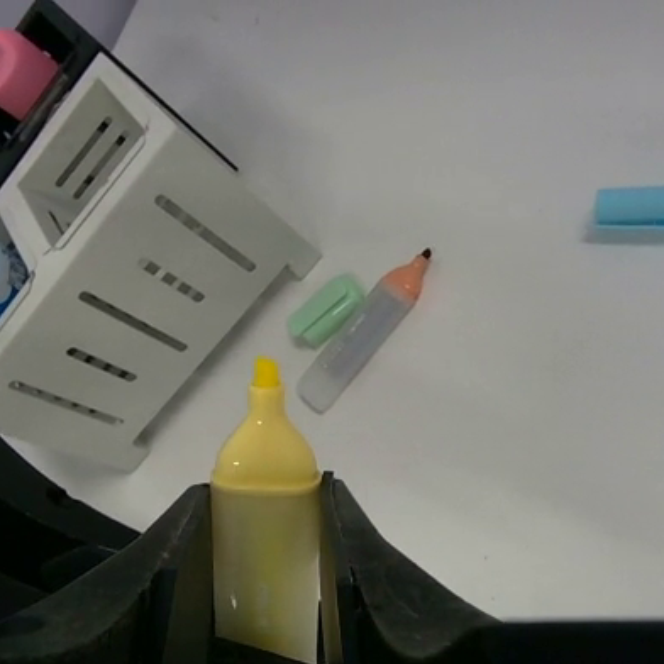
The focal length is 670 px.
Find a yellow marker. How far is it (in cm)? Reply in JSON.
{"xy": [266, 475], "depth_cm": 13.6}
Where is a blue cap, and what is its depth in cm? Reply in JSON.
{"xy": [629, 207], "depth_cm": 28.9}
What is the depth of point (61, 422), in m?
0.38
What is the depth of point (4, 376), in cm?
34.3
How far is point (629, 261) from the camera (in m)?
0.30
